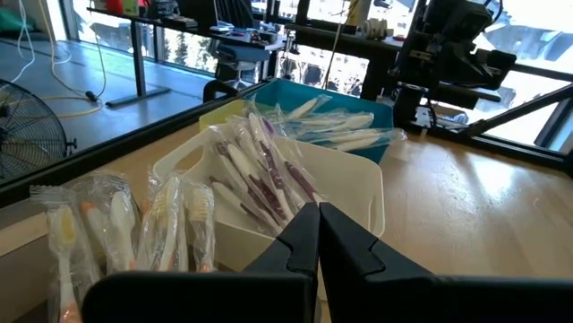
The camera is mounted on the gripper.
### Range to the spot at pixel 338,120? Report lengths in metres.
about 0.415 m

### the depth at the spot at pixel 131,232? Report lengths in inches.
about 7.7 in

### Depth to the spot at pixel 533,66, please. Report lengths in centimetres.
about 290.1 cm

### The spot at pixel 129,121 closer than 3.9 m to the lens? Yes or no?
yes

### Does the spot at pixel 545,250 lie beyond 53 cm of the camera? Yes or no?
no

